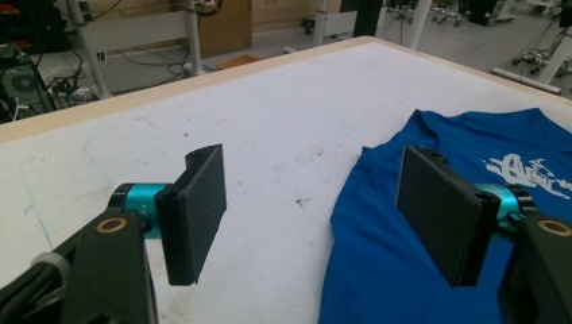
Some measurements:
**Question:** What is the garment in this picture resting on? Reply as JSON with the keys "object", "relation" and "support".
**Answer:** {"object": "blue shirt", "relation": "on", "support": "white tabletop"}

**Question:** depth from camera for the shirt at pixel (379, 227)
No need to be exact.
**Answer:** about 10 inches

**Question:** Distance, point (498, 73) to point (77, 47)? No need to be exact.
**Answer:** about 129 inches

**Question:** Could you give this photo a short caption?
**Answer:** Robot gripper over a table with a blue shirt

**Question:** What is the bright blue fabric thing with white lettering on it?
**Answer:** It is a blue shirt with a white script-style print.

**Question:** Say how much deeper point (440, 22) sits than point (375, 247). No need to be exact.
**Answer:** about 141 inches

